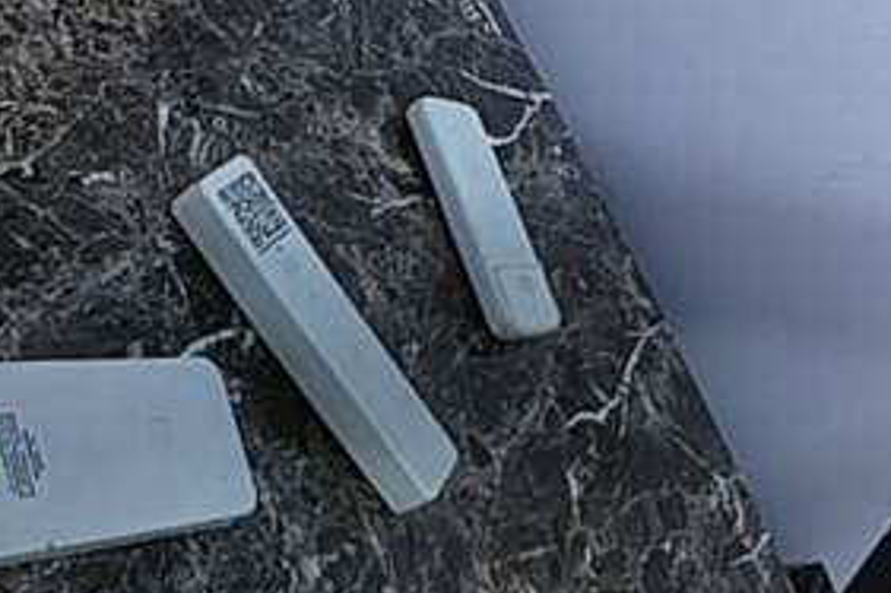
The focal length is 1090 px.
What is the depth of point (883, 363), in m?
0.753
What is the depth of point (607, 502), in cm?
57.3
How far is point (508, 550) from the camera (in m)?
0.483
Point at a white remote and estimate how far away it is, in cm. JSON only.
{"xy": [486, 226], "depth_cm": 54.2}
